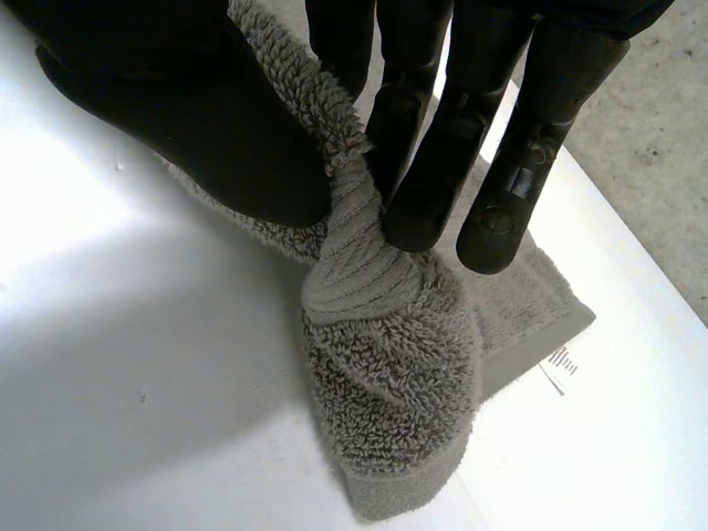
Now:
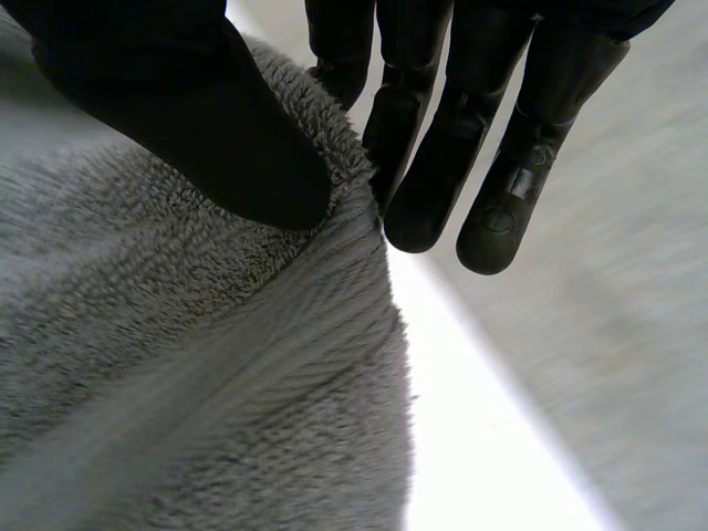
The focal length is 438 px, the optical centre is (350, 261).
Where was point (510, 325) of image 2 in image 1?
[664, 248]
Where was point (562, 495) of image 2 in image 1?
out of view
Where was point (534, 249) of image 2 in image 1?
[705, 164]
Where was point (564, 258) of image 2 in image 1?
out of view
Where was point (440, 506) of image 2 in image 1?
[657, 391]
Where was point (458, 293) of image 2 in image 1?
[611, 212]
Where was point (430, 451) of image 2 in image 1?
[635, 342]
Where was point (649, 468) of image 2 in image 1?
out of view
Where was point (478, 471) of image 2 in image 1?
[673, 371]
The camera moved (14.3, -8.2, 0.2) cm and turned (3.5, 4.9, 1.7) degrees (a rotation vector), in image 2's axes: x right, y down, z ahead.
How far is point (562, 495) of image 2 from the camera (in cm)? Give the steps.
In image 1: out of view, so can't triangulate
Estimated depth ≈ 47.8 cm
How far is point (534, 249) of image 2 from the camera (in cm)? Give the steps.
In image 1: (705, 164)
Lens distortion: small
Without the rotation = (705, 164) rotated by (-3.5, -4.9, -1.7) degrees = (641, 188)
Disparity in x = 641 - 534 = 107 px
Pixels from centre = 641 - 350 = 291 px
Depth = (focal length · move right - pixels from centre · move ahead) / disparity = (438 · 14.3 - 291 · 0.2) / 107 = (6263.4 - 58.2) / 107 = 6205.2 / 107 = 58.0 cm
